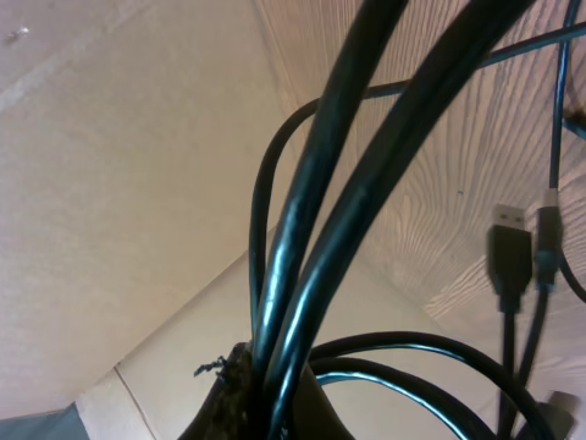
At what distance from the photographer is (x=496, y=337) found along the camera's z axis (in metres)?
0.686

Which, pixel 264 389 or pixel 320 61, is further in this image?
pixel 320 61

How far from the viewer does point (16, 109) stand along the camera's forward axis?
35.6cm

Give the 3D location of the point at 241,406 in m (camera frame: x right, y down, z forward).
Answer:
(-0.008, 0.030, 0.064)

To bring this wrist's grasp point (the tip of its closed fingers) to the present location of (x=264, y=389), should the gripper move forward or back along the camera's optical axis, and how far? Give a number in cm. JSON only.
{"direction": "back", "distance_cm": 2.6}

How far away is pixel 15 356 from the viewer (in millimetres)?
614

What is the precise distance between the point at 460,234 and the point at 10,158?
1.682ft

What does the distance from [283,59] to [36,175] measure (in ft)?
1.059

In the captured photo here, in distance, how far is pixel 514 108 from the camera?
0.958 ft

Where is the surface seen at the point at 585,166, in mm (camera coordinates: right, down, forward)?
(206, -37, 284)

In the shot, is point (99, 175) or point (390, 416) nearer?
point (99, 175)

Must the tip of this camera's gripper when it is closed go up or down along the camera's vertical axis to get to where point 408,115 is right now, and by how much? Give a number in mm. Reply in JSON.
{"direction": "up", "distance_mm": 49}

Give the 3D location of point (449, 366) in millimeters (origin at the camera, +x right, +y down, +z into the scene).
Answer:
(349, 325, 894)

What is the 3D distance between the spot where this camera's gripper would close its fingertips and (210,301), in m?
0.958

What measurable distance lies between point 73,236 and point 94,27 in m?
0.283

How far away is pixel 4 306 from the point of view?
51.8 centimetres

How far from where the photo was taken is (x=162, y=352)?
0.983 m

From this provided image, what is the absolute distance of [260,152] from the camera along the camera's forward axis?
71.2cm

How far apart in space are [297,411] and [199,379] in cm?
99.1

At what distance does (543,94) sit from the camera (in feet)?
0.874

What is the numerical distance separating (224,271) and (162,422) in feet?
1.262

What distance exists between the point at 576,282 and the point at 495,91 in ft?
0.721

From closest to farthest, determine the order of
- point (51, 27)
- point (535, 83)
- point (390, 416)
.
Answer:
point (535, 83)
point (51, 27)
point (390, 416)

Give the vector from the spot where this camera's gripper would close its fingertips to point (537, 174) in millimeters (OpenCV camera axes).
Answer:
(200, -71, 229)

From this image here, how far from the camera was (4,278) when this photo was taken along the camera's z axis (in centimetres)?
48.4

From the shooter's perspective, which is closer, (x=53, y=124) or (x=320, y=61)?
(x=53, y=124)

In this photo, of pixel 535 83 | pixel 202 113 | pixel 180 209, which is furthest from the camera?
pixel 180 209
